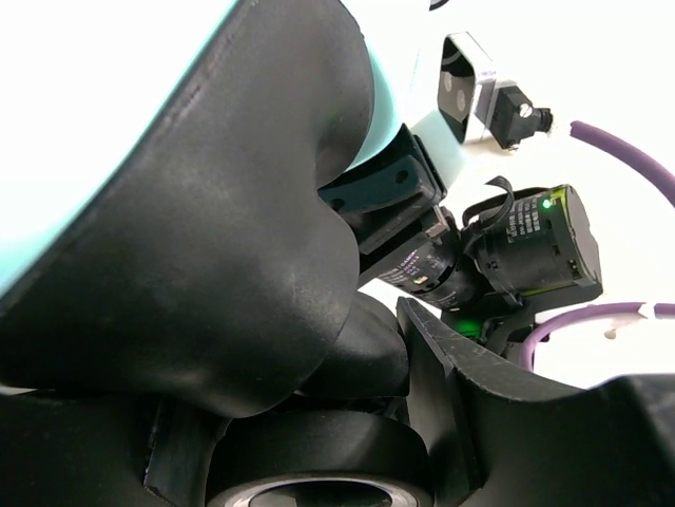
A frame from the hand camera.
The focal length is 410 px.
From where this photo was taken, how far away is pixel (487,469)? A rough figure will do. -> approximately 7cm
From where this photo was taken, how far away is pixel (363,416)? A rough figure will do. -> approximately 9cm
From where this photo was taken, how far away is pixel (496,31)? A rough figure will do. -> approximately 58cm
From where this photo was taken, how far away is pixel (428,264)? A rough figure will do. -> approximately 25cm
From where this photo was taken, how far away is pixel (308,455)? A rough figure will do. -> approximately 8cm
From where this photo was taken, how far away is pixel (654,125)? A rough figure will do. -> approximately 53cm
